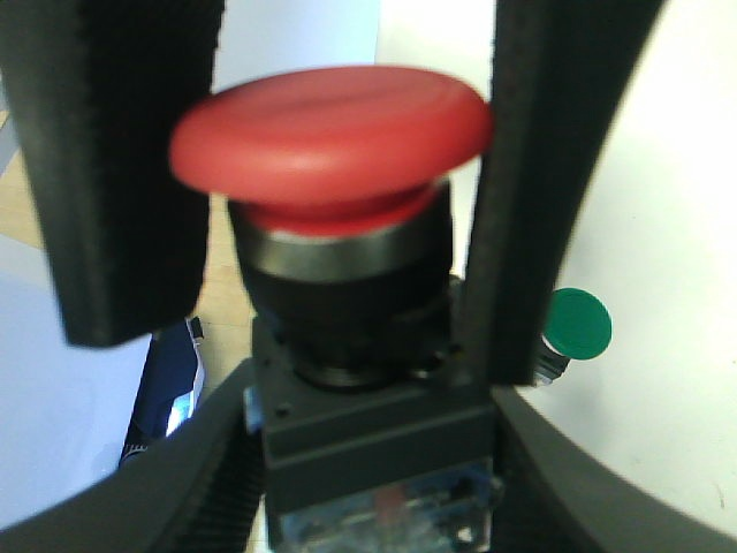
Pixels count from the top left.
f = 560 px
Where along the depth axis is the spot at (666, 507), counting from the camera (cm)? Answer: ~6.8 cm.
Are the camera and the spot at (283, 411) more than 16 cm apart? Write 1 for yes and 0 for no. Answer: 0
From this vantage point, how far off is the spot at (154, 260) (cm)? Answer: ~6.8 cm.
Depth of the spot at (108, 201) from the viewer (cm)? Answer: ~5.9 cm.
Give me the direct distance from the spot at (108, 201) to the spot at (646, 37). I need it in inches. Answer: ~2.3 in.
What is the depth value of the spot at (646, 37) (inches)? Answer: ~2.3 in.
